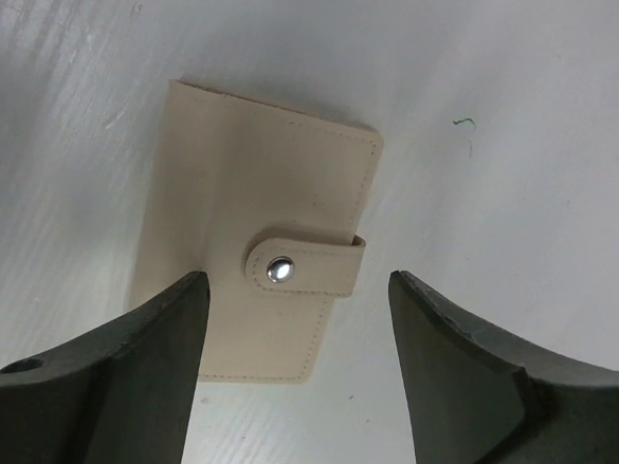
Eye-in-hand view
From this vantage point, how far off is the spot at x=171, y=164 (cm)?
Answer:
14.4 cm
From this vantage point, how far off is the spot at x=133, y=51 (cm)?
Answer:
13.8 cm
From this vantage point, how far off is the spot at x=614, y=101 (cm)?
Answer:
19.7 cm
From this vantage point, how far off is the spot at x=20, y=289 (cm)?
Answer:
15.7 cm
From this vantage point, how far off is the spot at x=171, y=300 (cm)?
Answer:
11.2 cm
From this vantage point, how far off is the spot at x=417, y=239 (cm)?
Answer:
19.6 cm
